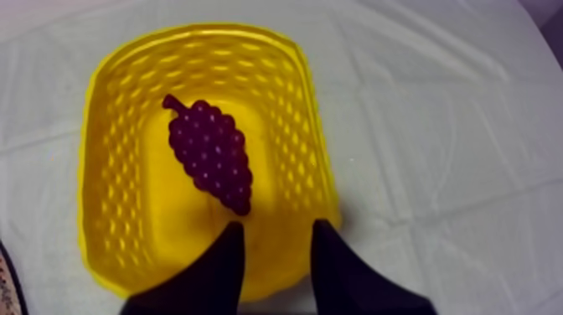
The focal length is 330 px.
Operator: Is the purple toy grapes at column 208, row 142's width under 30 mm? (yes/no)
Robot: No
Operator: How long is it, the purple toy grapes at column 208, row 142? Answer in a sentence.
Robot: The object referred to as the purple toy grapes at column 208, row 142 is roughly 112 mm long.
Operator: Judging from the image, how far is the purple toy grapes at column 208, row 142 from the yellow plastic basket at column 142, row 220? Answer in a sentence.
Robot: The vector from the purple toy grapes at column 208, row 142 to the yellow plastic basket at column 142, row 220 has a length of 98 mm.
